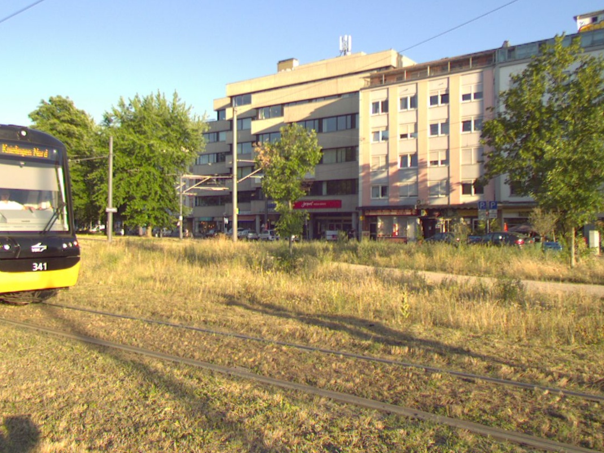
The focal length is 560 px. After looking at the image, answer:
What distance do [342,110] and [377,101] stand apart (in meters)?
9.59

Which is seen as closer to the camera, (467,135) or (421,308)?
(421,308)

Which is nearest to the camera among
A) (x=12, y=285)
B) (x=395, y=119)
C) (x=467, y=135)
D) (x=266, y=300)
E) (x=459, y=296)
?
(x=12, y=285)

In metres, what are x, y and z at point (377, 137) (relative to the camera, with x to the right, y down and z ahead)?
(7.96, -9.24, 61.01)

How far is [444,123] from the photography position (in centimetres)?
5651

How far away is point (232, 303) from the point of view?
11310mm

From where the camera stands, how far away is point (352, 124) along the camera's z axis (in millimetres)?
69693

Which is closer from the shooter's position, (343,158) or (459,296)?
(459,296)

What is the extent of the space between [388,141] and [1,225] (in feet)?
172

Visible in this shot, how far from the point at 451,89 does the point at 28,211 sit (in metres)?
50.3

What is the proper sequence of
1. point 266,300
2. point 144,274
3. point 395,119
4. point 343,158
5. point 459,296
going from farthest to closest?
point 343,158 > point 395,119 > point 144,274 > point 459,296 > point 266,300

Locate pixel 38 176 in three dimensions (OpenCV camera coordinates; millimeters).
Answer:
(-5405, -998, 11078)

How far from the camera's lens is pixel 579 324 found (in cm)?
970

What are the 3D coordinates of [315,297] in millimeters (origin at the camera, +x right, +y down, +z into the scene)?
(276, 1487, 12373)

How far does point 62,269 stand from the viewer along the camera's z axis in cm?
1079

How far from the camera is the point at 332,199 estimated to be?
70.6m

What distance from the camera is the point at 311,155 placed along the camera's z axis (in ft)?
56.4

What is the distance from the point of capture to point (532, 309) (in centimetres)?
1067

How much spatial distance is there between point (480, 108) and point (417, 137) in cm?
646

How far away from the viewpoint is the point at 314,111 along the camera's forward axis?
237 ft

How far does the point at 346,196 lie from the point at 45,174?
196 ft

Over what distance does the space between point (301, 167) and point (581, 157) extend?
7976mm

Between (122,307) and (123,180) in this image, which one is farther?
(123,180)
